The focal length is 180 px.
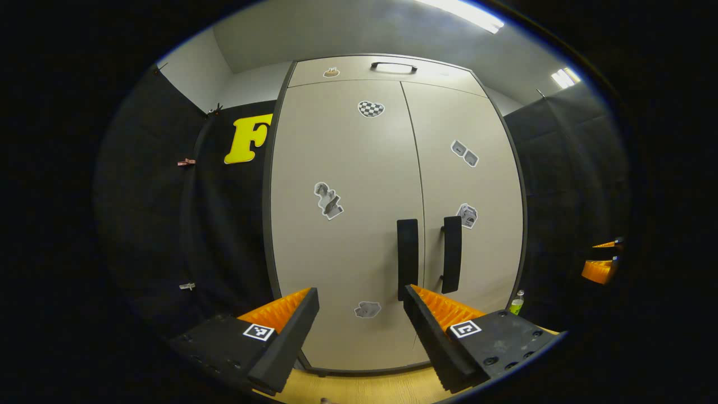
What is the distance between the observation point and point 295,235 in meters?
0.275

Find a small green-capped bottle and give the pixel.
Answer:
[517, 303]

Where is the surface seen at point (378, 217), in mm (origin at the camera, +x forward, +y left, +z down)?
(280, -31, 27)

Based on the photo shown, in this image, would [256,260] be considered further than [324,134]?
Yes

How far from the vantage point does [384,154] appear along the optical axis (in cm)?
29.3

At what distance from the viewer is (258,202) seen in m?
0.715

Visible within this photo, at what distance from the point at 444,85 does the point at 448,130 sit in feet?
0.620

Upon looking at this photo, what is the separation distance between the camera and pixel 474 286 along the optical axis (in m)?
0.265

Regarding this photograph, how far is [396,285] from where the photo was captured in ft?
0.873

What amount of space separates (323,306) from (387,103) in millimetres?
453

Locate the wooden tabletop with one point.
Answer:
[364, 387]

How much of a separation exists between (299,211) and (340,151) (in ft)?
0.435

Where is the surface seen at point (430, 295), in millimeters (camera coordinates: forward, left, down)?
(111, -54, 80)

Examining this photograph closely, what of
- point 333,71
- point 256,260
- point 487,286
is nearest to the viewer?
point 487,286

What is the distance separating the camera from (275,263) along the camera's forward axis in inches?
10.57

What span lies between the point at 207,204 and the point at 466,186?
1.013 m

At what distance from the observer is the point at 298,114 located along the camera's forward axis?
0.307m

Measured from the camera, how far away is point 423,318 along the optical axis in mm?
86
